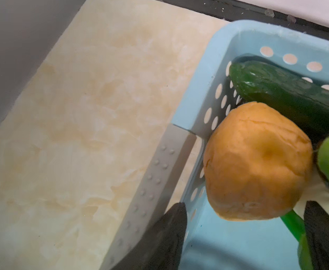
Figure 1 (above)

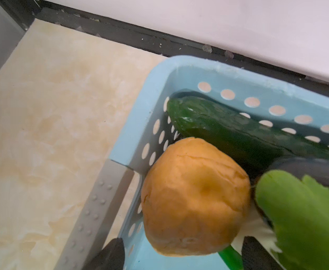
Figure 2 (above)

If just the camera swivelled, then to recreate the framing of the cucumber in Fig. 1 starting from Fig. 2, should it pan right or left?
left
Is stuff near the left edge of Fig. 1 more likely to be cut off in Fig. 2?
yes
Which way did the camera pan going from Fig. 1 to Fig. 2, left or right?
right
